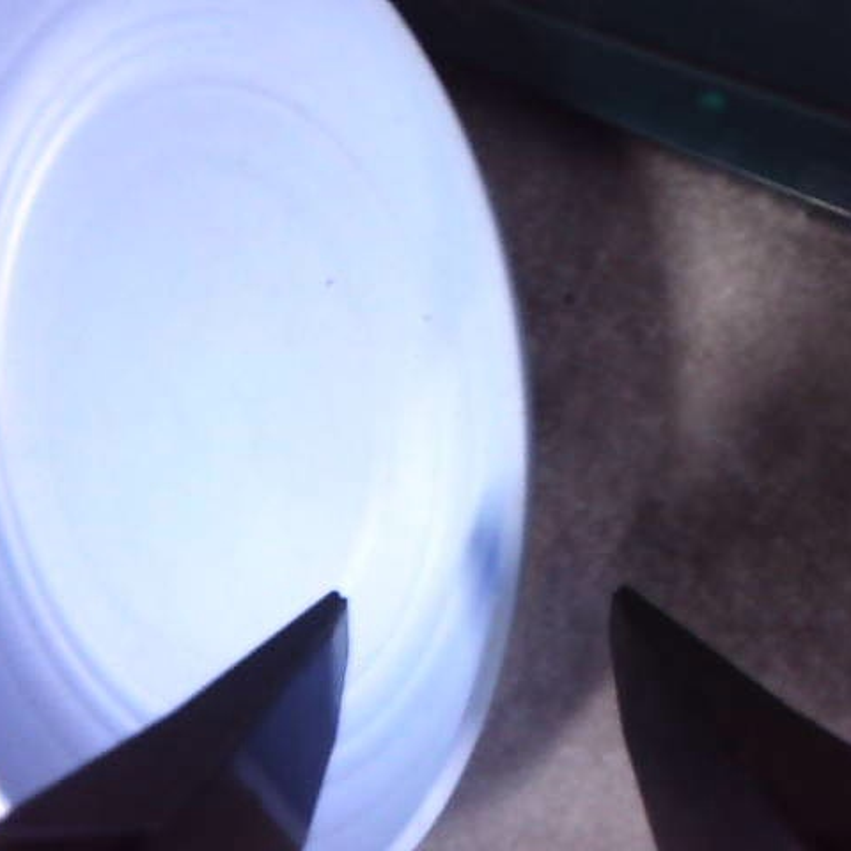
(1) Q: in the gripper frame, how should the end effector translate to align with the plate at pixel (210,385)? Roughly is fine.
Solution: left 2 inches, then up 1 inch
